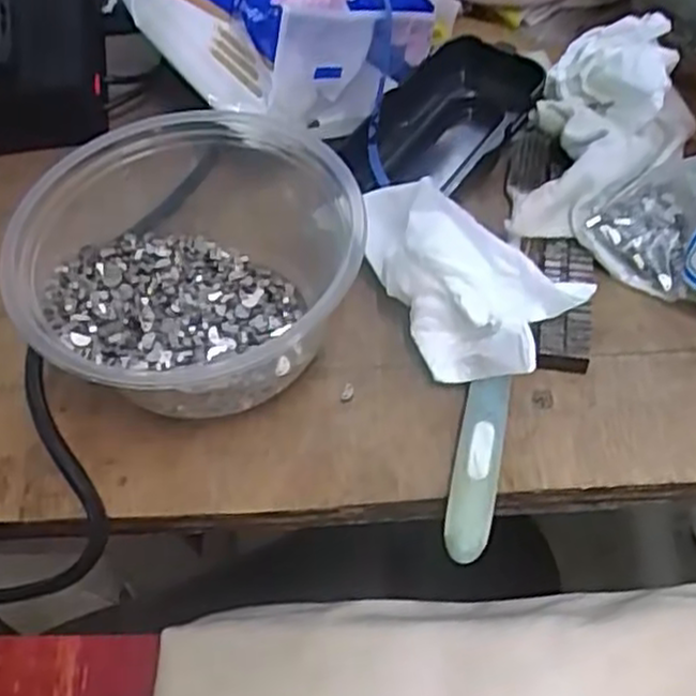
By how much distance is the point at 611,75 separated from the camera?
1.033 ft

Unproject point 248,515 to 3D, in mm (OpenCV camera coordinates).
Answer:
(-33, 55, 268)

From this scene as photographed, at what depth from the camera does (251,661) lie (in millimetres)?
271

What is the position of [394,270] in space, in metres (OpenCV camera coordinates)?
(0.016, -0.027, 0.283)

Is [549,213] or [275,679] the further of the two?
[549,213]

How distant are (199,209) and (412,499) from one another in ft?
0.52

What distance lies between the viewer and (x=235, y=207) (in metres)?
0.35

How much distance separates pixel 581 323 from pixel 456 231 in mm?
57

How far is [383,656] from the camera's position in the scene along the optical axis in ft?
0.88

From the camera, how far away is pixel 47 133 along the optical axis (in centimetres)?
35.6

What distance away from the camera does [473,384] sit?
0.28 meters

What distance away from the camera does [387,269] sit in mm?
290

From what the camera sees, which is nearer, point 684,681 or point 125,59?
point 684,681

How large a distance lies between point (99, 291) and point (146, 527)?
0.08 metres

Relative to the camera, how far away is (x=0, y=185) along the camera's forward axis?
0.37m

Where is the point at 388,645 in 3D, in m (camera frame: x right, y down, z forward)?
(0.013, 0.099, 0.272)

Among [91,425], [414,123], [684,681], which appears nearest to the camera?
[684,681]

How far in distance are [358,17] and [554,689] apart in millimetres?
247

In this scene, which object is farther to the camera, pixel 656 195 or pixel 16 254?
pixel 656 195

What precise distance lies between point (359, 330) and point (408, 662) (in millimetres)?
118

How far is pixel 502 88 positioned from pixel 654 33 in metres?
0.07

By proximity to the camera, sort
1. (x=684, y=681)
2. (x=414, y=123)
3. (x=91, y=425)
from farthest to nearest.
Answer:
(x=414, y=123)
(x=91, y=425)
(x=684, y=681)

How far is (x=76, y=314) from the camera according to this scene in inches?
10.40
